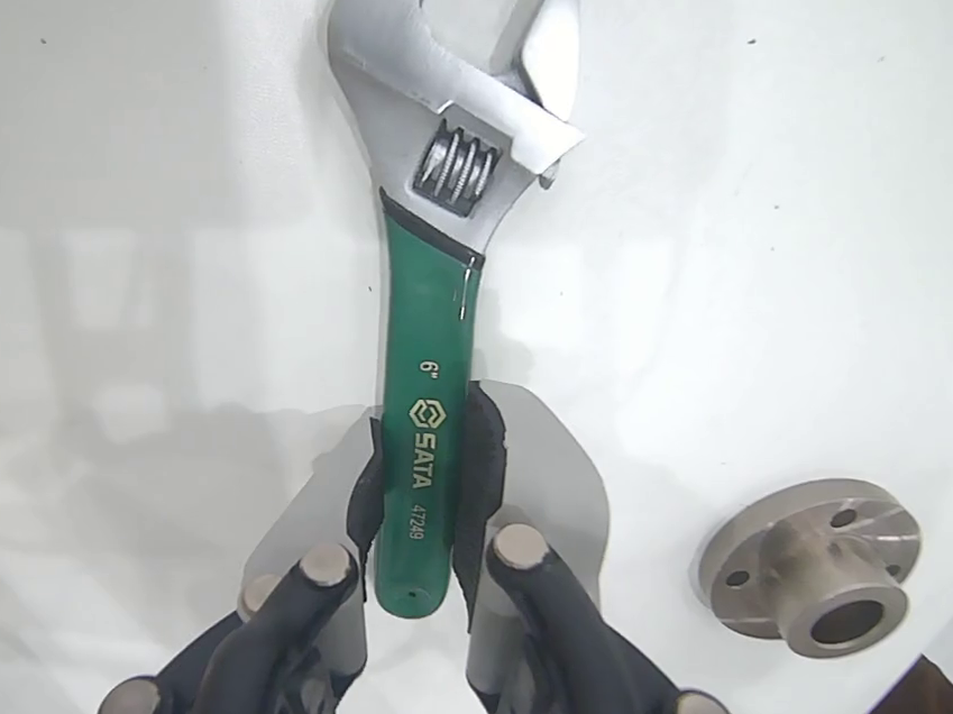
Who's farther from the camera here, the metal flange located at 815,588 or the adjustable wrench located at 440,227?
metal flange

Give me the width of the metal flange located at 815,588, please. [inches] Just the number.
1.8

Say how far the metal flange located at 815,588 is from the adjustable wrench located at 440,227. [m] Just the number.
0.123

